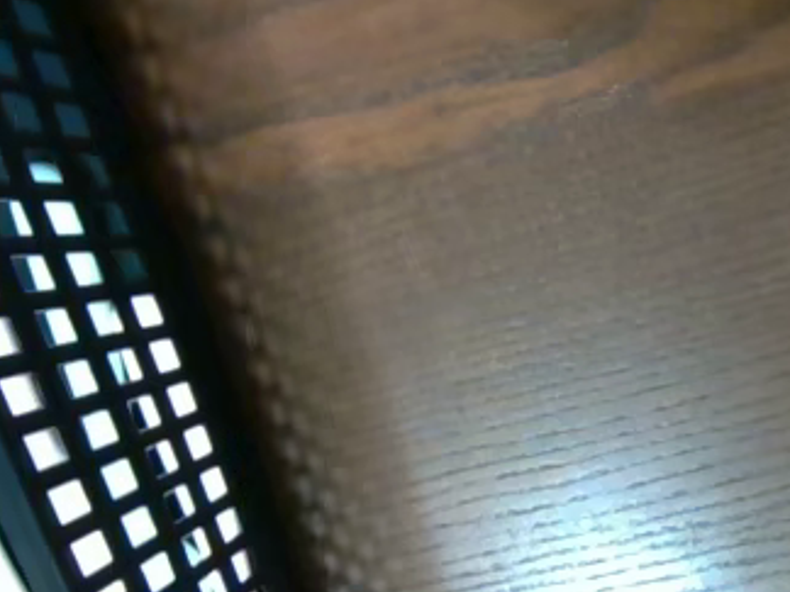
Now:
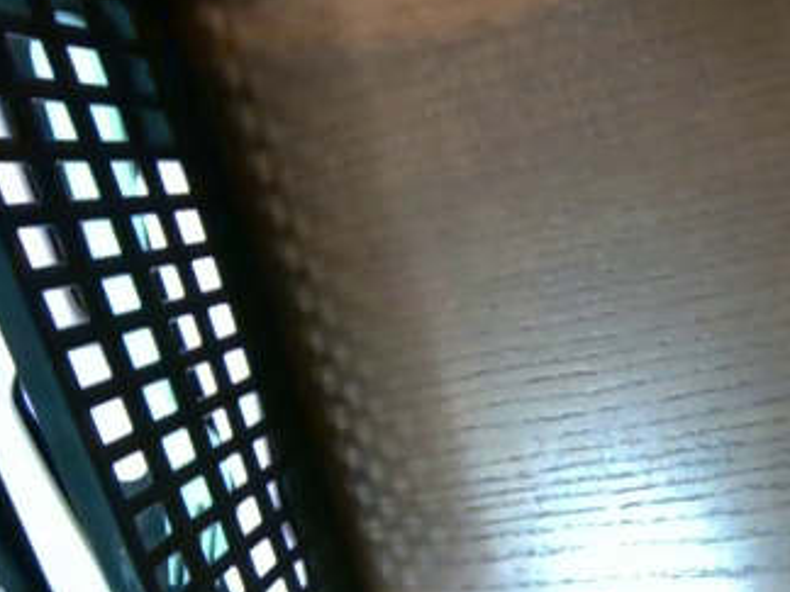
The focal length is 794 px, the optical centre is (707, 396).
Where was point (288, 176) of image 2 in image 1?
[258, 298]
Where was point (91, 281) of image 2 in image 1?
[69, 421]
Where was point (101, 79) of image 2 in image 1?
[76, 228]
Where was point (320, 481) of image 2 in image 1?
[299, 586]
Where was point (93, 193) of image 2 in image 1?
[70, 337]
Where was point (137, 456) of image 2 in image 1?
[117, 585]
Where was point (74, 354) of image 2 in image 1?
[54, 494]
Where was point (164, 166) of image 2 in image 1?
[138, 302]
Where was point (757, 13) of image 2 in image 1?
[689, 125]
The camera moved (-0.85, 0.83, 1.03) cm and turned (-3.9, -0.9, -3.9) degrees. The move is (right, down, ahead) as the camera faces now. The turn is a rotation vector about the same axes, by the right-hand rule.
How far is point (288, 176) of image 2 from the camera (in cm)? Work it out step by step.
In image 1: (258, 298)
Lens distortion: small
With the camera's turn undone = (258, 298) rotated by (3.9, 0.9, 3.9) degrees = (279, 214)
Parallax in y = 214 - 176 = 38 px
Pixels from centre = 214 - 396 = -182 px
Depth = (focal length · move down - pixels from centre · move ahead) / parallax = (794 · 0.83 - (-182) · 1.03) / 38 = (659.02 - (-187.46)) / 38 = 846.48 / 38 = 22.3 cm
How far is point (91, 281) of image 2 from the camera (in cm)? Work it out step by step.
In image 1: (69, 421)
Lens distortion: too large to triangulate
Depth by eye ≈ 16.4 cm
